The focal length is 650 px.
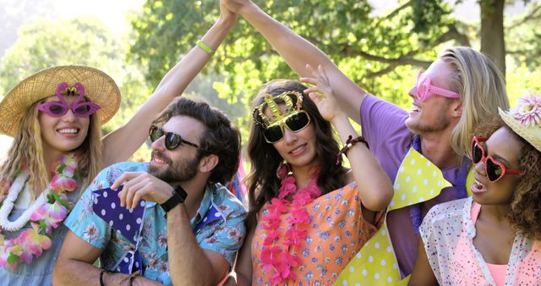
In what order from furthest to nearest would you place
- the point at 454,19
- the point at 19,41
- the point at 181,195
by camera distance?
the point at 19,41
the point at 454,19
the point at 181,195

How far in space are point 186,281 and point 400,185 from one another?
3.55ft

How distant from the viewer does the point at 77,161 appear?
3697 millimetres

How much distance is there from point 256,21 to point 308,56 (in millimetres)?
388

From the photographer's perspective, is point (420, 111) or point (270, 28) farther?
point (270, 28)

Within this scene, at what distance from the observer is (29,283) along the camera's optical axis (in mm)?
3457

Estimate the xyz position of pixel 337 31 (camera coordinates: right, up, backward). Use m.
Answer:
(1.28, 2.12, -12.44)

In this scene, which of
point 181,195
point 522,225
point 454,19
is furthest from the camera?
point 454,19

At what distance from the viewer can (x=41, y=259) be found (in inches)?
137

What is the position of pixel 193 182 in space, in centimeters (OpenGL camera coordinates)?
(-40, -20, -337)

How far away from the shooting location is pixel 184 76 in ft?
13.2

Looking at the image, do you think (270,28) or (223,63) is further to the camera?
(223,63)

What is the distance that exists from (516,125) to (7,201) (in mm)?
2587

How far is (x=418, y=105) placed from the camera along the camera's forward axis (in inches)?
122

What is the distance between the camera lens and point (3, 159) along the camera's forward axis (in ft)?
12.1

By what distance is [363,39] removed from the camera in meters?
12.6

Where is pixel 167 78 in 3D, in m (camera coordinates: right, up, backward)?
(-0.65, 0.41, -4.11)

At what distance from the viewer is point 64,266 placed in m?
3.07

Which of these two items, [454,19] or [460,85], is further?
[454,19]

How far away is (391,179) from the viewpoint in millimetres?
3137

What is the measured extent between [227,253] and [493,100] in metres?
1.45

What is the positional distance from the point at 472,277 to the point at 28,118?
8.44ft

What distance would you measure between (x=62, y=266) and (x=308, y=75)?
164 centimetres
